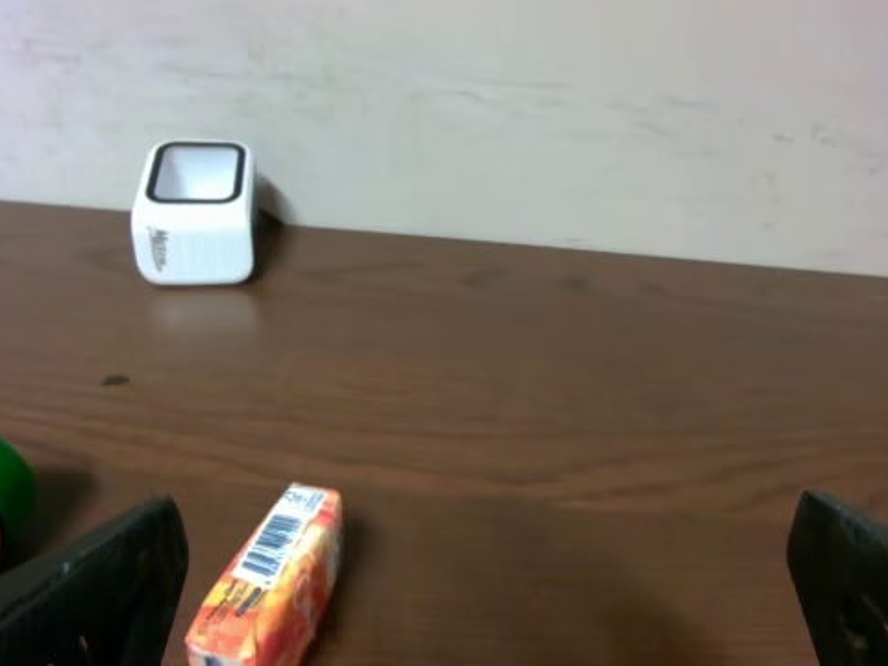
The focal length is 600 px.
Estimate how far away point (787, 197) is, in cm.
57.0
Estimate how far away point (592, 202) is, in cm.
58.0
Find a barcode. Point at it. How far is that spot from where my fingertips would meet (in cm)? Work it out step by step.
Where the fingertips would meet: at (478, 551), depth ~ 9.5 cm
Barcode: at (269, 552), depth ~ 21.3 cm
Forward = object depth - fingertip depth = 21.3 - 9.5 = 11.8 cm
Right of the fingertips ~ -7.5 cm
Down from the fingertips ~ 4.4 cm
Total distance = sqrt(forward**2 + right**2 + down**2) = sqrt(11.8**2 + (-7.5)**2 + 4.4**2) = 14.7 cm
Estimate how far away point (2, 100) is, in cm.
54.9
